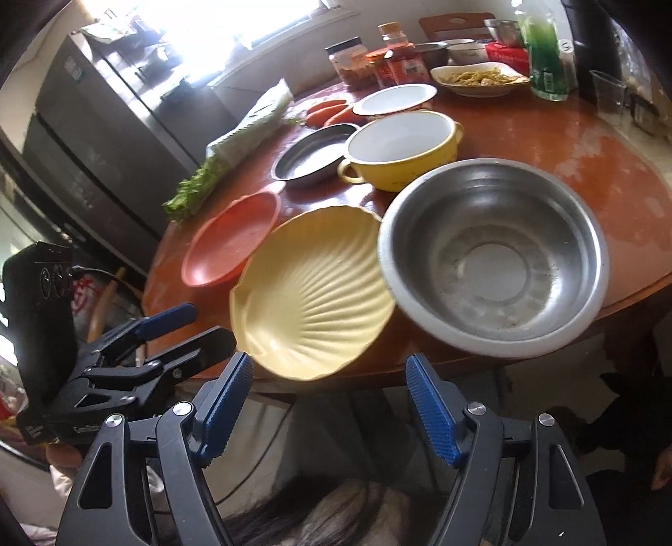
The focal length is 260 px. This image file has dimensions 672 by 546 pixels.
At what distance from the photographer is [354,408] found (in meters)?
0.383

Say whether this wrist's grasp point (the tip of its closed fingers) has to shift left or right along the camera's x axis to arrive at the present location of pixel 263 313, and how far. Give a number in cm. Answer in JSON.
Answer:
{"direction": "left", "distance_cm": 6.0}

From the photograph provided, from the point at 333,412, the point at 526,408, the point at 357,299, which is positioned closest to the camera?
the point at 357,299

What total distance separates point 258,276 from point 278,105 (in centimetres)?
50.9

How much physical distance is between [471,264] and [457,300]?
3.1 cm

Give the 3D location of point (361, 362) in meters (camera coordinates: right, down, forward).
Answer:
(0.020, 0.050, 0.168)

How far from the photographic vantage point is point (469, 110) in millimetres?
269

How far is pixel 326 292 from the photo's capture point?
205 millimetres

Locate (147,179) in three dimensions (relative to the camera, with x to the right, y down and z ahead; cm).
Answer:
(-82.0, -47.7, 86.4)

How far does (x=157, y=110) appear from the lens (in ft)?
2.273

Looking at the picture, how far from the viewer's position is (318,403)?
393 mm

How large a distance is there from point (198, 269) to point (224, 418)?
0.901 ft

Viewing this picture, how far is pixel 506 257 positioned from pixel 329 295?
13.8cm

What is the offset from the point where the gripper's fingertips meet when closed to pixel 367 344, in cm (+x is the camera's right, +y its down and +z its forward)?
(1.9, -0.4, 1.5)

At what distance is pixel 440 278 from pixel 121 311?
188.9 cm

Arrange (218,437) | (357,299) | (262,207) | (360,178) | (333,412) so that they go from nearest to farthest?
(218,437), (357,299), (360,178), (262,207), (333,412)

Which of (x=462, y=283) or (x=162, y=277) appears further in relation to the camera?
(x=162, y=277)

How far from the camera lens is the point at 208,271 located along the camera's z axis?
30.1 centimetres

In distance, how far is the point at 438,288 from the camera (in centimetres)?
16.2

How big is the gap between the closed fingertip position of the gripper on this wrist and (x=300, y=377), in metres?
0.034

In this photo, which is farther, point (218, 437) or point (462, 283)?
point (462, 283)

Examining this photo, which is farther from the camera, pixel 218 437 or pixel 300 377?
pixel 300 377

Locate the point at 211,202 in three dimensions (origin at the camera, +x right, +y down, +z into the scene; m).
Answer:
(-0.242, -0.170, 0.460)

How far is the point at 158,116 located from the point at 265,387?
112.8 cm

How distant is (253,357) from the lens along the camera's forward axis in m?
0.172

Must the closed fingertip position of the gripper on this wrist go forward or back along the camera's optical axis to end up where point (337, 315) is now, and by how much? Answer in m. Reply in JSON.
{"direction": "forward", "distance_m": 0.058}

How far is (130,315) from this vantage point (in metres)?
1.376
